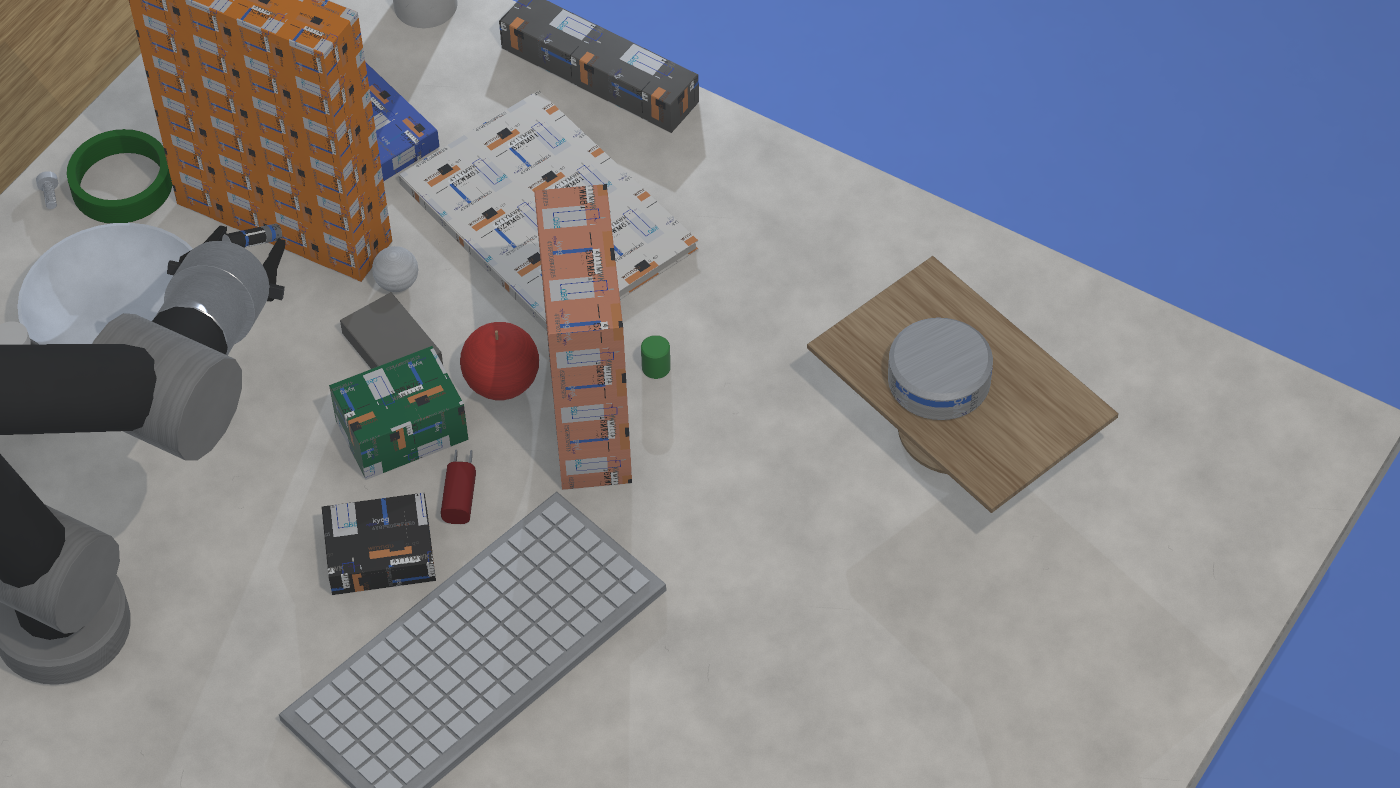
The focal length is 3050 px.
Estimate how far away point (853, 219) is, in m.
2.716
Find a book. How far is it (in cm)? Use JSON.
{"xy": [501, 206], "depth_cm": 271.4}
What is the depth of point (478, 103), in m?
2.805
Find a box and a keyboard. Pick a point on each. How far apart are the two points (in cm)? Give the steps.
Box: at (385, 332), depth ≈ 262.2 cm
Keyboard: at (473, 652), depth ≈ 243.4 cm
Difference across the image ≈ 27.4 cm
Depth difference = 262.2 − 243.4 = 18.8 cm
Distance = √(difference across the image² + depth difference²) = √(27.4² + 18.8²) = 33.2 cm
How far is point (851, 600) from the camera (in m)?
2.478
